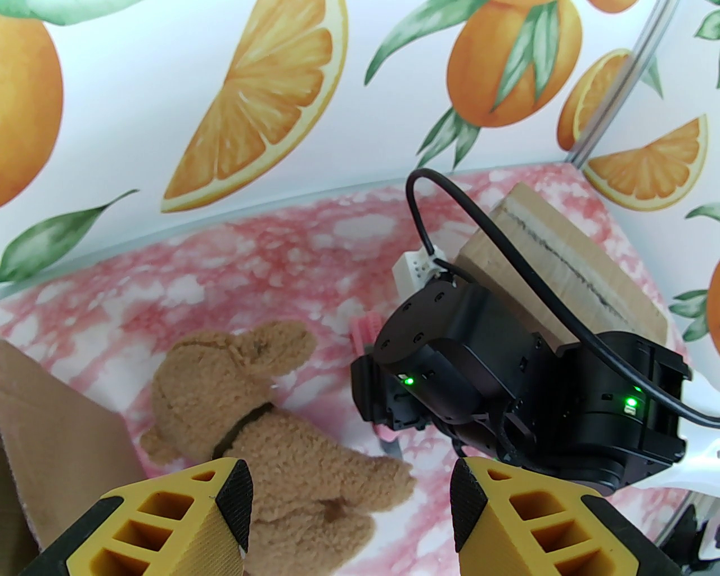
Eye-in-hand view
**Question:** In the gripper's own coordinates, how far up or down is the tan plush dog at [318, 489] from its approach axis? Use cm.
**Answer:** The gripper should go 14.7 cm down.

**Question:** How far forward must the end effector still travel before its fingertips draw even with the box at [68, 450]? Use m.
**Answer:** The box at [68, 450]: 0.055 m.

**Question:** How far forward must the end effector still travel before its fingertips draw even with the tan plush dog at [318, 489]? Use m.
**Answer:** The tan plush dog at [318, 489]: 0.086 m.

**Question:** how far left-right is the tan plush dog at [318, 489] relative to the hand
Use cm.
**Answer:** It comes to 1.3 cm left.

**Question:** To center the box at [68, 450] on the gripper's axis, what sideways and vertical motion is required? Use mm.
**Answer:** It's 177 mm left and 91 mm down.

